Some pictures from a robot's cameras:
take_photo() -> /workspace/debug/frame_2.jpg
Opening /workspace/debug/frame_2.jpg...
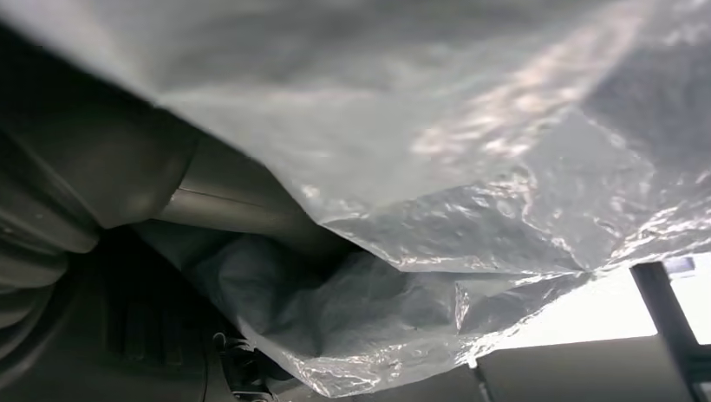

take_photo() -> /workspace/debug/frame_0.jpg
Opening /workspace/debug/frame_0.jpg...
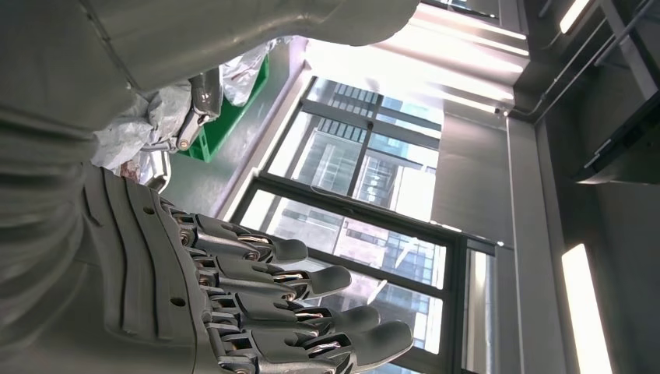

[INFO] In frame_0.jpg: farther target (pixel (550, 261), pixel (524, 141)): pixel (524, 141)
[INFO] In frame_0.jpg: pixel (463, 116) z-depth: 3.73 m
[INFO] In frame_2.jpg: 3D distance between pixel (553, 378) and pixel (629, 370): 0.38 m
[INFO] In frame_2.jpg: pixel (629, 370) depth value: 1.93 m
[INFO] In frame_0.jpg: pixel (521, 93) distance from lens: 3.47 m
